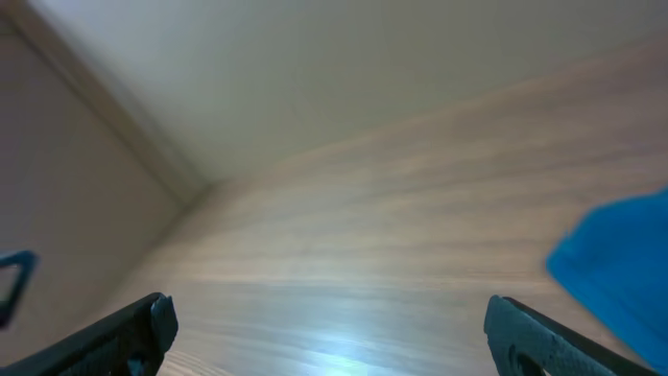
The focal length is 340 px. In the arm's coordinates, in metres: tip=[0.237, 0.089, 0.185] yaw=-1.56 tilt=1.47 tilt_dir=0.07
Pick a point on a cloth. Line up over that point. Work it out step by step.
Cloth: at (609, 260)
Where the gripper would land: below the image
Error right in the image: about 0.122 m
Error up in the image: about 0.116 m
Image right, in the arm's axes = (cos(yaw), sin(yaw)) = (cos(-1.56), sin(-1.56)) = (0.011, -1.000)
Image up, in the arm's axes = (-sin(yaw), cos(yaw)) = (1.000, 0.011)
Move = error right * image right + error up * image up = 0.122 * (0.011, -1.000) + 0.116 * (1.000, 0.011) = (0.117, -0.121) m
Goal = tip + move = (0.237, 0.089) + (0.117, -0.121) = (0.354, -0.032) m
Distance to move = sqrt(0.117^2 + (-0.121)^2) = 0.168 m
Lined up already (within 0.02 m)? 0.168 >= 0.02, so no
